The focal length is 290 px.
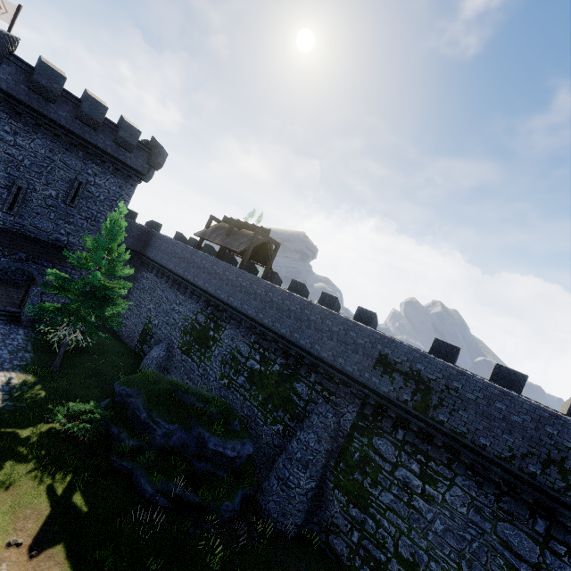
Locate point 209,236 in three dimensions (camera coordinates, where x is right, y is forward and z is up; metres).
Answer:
(-6.34, 23.73, 4.04)

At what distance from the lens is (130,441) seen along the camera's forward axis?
13.1 meters

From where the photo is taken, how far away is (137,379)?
16281 mm

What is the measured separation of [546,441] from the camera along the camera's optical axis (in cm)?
999

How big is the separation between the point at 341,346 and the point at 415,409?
4.31 metres

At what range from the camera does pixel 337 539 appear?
1320 centimetres

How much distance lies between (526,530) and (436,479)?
9.55 ft

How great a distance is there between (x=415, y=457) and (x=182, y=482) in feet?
33.3

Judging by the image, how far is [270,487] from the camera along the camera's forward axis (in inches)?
544

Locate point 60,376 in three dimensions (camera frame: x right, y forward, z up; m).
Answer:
(-13.40, 16.98, -5.39)

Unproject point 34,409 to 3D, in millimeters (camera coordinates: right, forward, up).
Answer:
(-11546, 13125, -5722)

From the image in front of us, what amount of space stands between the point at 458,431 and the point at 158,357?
20.4 meters

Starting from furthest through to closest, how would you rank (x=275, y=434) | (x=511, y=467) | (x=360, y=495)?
(x=275, y=434) > (x=360, y=495) > (x=511, y=467)

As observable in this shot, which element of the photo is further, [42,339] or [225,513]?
[42,339]

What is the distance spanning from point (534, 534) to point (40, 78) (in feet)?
107

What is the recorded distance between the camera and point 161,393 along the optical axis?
1519 centimetres

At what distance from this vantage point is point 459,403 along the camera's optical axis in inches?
457

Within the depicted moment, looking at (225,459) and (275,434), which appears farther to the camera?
(275,434)

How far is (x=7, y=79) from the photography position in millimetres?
16766

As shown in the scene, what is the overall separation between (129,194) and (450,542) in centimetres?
2927

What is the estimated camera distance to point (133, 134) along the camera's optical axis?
21.9m

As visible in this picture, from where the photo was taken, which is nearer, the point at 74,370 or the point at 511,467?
the point at 511,467

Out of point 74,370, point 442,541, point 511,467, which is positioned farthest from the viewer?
point 74,370
